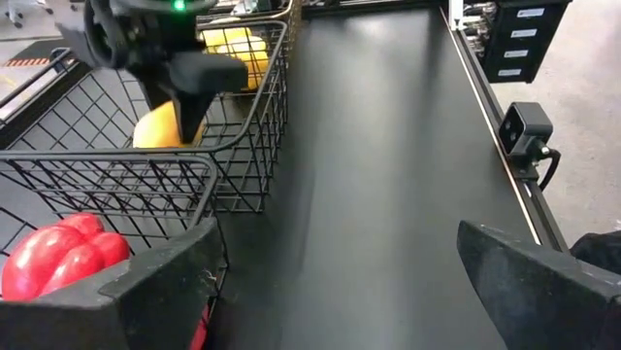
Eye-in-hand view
### To widen the gripper's gap from the red bell pepper located at x=68, y=251, is a move to the left or to the right needed?
a: right b: left
a

### Determine whether the yellow fruit located at x=156, y=130 must move left or right to become horizontally centred in the image.
a: left b: right
b

### Image-space vertical direction of the red bell pepper located at x=68, y=251 relative to the yellow fruit located at x=156, y=130: up or down?
a: down b: up
a

